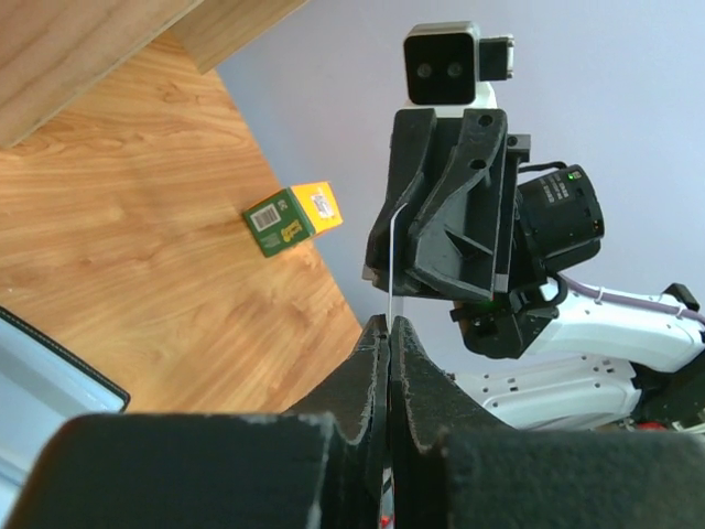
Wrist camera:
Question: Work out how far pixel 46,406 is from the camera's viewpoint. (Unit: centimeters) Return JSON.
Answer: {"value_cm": 29.4}

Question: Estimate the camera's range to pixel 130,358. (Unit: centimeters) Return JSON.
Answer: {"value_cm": 37.3}

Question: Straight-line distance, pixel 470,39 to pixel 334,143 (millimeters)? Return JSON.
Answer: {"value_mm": 528}

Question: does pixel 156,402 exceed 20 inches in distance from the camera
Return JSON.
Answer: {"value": false}

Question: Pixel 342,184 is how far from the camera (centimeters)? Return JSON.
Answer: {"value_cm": 78.9}

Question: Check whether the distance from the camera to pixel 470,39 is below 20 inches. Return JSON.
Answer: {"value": true}

